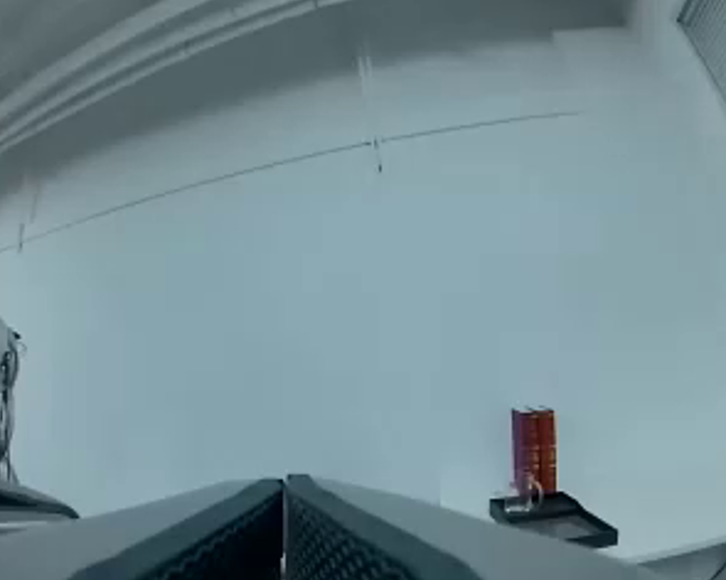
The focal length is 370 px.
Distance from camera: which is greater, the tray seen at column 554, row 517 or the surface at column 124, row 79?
The surface at column 124, row 79.
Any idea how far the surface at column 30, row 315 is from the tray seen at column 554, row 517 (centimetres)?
About 267.3 centimetres.
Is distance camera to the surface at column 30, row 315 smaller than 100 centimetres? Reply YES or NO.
NO.
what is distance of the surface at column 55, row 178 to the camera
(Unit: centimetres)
About 190.8 centimetres.
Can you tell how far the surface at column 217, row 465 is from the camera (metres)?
About 1.349 metres.
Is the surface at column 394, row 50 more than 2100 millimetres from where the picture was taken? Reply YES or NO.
NO.
